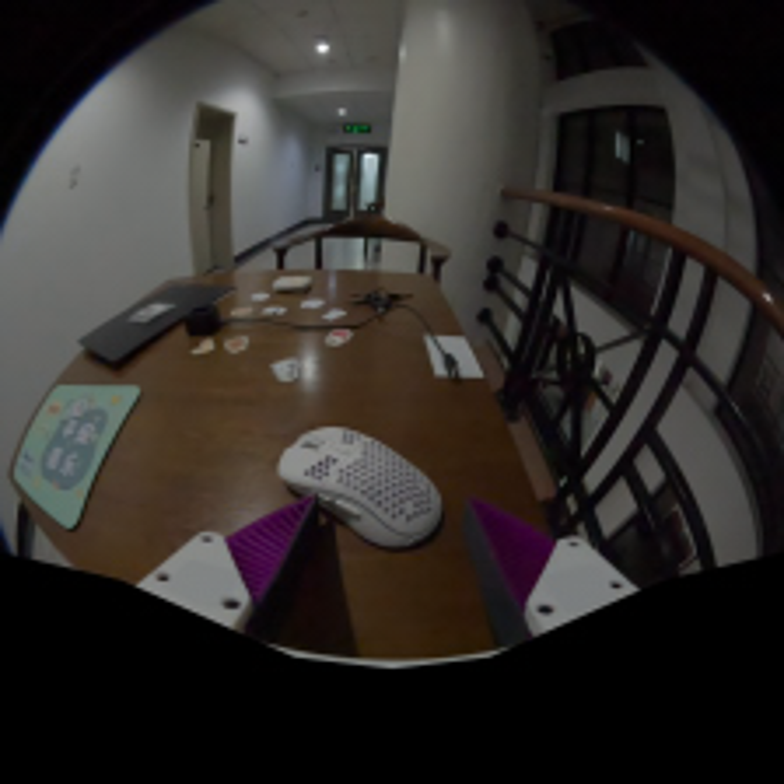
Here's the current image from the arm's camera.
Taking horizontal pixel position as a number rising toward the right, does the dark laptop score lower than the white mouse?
yes
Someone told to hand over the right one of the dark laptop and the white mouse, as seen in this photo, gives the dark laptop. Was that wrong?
yes
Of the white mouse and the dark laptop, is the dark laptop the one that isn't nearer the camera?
yes
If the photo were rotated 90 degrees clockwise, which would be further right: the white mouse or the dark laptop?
the dark laptop
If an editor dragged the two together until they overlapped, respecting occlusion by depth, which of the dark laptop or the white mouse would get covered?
the dark laptop
